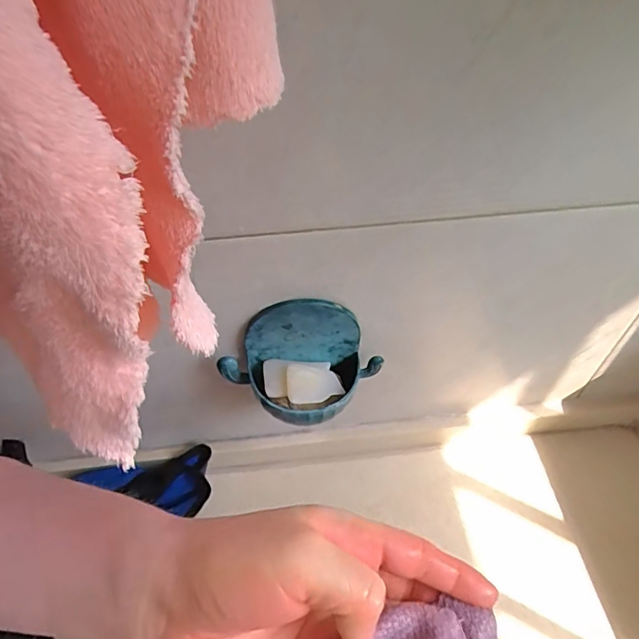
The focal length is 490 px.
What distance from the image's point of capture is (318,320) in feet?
1.24

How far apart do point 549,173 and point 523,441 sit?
0.35 m

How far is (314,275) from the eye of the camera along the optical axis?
348 mm

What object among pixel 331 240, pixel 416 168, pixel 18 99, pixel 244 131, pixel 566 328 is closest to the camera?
pixel 18 99

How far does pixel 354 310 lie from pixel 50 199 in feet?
0.94

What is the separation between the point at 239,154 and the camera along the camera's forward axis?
0.26m

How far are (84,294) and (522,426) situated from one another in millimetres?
533

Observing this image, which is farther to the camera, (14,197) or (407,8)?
(407,8)

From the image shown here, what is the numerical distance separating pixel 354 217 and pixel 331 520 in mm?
178

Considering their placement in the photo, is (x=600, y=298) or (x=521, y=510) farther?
(x=521, y=510)

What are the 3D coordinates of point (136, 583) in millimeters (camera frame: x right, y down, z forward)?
(-75, 109, 203)

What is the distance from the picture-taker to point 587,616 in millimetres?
450

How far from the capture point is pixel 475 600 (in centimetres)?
23.6

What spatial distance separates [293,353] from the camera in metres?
0.41

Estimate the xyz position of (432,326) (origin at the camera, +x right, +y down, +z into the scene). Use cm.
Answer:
(9.3, 0.6, 40.5)

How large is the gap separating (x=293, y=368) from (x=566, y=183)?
0.759ft

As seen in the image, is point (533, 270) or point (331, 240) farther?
point (533, 270)

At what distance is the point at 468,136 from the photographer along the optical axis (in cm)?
27.5

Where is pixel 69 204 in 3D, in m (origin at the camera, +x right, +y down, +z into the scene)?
(-0.056, -0.026, 0.111)

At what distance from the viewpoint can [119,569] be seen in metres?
0.21

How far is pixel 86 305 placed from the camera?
13.4cm

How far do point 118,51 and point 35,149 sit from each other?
0.120 ft

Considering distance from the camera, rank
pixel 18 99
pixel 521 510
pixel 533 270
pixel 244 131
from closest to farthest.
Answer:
pixel 18 99, pixel 244 131, pixel 533 270, pixel 521 510
